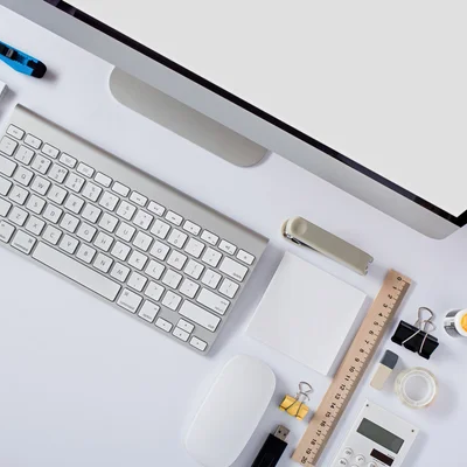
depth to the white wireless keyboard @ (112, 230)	38.3 inches.
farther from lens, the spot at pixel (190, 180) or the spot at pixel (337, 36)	The spot at pixel (190, 180).
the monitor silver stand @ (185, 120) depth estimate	38.5 inches.
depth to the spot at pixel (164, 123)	38.6 inches.
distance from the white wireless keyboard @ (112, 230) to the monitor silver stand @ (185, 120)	5.2 inches.
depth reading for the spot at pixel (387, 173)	34.1 inches.
